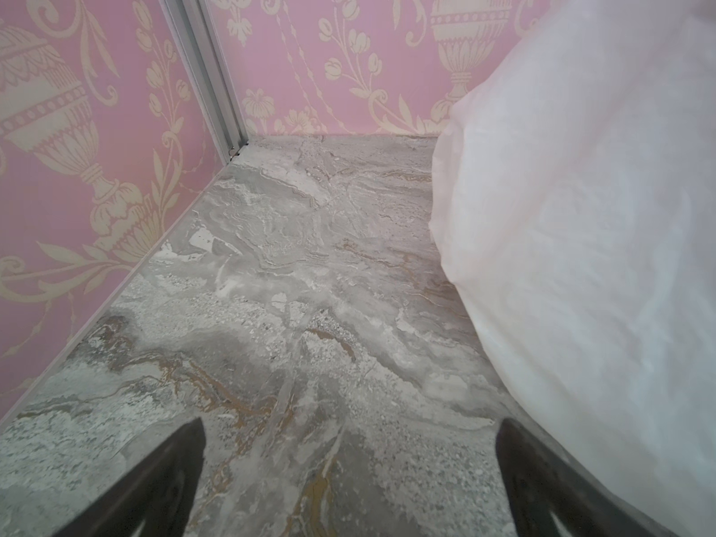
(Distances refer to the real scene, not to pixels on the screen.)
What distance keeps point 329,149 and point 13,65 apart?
0.271m

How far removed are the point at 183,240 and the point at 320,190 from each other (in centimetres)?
13.8

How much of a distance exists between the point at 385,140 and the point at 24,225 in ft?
1.156

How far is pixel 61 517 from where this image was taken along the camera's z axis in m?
0.141

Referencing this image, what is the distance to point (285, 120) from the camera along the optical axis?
1.449 feet

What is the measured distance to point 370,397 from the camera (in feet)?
0.553

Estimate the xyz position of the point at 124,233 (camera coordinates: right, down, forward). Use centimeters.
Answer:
(-24.5, -3.4, 30.8)

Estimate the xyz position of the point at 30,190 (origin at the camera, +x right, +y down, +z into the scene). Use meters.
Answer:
(-0.259, -0.057, 0.229)

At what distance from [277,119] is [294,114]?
1.15 inches

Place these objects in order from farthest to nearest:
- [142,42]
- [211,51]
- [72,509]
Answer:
[211,51]
[142,42]
[72,509]

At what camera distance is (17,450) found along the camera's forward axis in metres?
0.162

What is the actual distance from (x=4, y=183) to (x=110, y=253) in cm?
9.4

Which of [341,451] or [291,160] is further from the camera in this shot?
[291,160]

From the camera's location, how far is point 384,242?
9.93 inches

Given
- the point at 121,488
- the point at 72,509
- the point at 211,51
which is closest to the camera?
the point at 121,488

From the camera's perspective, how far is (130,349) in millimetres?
201

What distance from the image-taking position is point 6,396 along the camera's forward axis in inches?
8.32

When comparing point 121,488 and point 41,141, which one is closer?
point 121,488

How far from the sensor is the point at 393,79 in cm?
37.7

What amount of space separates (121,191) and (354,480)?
0.334 m

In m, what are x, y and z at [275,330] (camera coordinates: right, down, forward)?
(-0.056, 0.039, 0.203)

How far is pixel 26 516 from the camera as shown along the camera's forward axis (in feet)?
0.467

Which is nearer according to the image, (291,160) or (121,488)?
(121,488)
